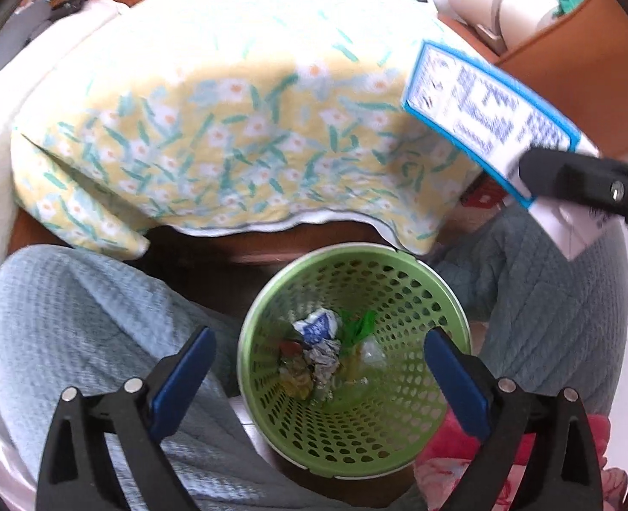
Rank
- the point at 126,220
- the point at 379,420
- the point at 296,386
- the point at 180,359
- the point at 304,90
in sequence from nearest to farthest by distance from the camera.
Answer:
the point at 180,359 → the point at 304,90 → the point at 126,220 → the point at 379,420 → the point at 296,386

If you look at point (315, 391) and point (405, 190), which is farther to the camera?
point (315, 391)

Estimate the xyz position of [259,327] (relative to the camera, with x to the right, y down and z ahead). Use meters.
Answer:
(-0.057, 0.074, 0.262)

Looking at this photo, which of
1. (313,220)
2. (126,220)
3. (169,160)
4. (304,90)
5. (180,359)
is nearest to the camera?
(180,359)

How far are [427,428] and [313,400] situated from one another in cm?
24.6

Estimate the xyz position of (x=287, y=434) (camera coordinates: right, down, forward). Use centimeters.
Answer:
(-3.1, 19.9, 24.2)

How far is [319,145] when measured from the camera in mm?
188

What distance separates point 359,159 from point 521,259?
0.563ft

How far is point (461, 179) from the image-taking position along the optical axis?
7.54 inches

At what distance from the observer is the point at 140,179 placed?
0.178m

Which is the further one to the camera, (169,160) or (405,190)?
(405,190)

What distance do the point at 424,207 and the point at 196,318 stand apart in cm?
23.5

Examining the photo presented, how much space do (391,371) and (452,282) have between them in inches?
8.63

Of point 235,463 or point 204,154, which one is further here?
point 204,154

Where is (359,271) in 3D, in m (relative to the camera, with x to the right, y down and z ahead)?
(0.059, 0.020, 0.334)

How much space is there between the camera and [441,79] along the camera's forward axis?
7.9 cm

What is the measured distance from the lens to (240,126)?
158 millimetres

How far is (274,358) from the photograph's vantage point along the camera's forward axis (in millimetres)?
402

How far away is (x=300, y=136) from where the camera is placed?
17.8 centimetres

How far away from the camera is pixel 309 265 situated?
0.279 m

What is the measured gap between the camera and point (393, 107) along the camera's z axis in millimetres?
151

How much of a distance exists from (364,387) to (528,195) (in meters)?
0.471

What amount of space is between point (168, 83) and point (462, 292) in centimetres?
36.1
